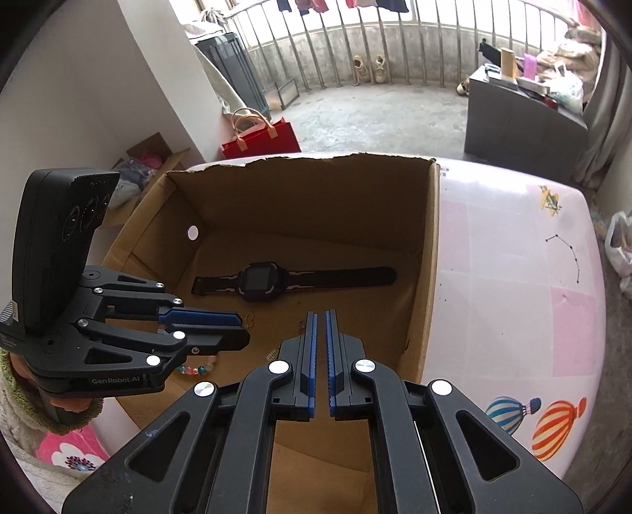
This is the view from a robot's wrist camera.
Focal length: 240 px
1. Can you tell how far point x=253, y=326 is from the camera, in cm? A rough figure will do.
23 centimetres
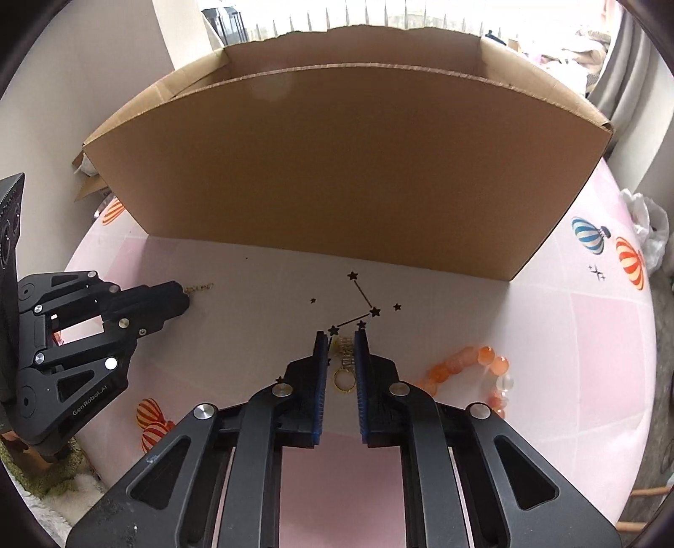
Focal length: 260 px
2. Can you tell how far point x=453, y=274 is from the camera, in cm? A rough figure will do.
14 centimetres
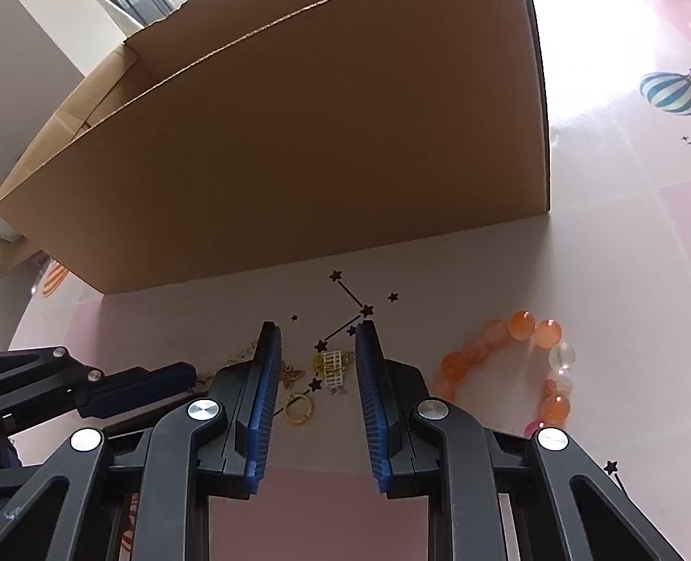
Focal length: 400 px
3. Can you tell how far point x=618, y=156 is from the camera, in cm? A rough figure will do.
14 centimetres
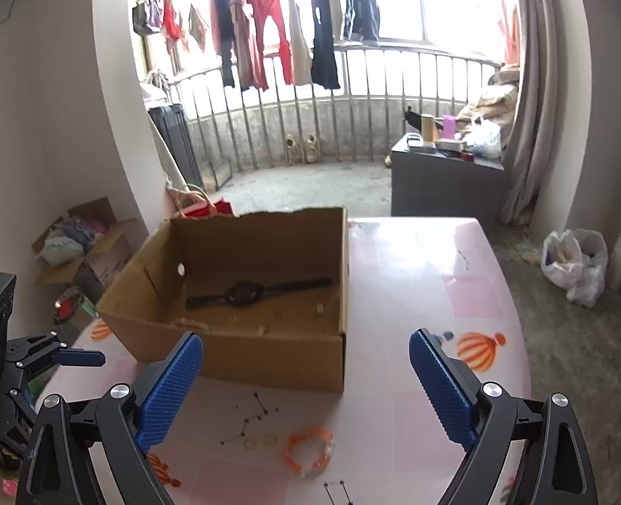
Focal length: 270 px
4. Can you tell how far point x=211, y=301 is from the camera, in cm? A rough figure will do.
39 centimetres
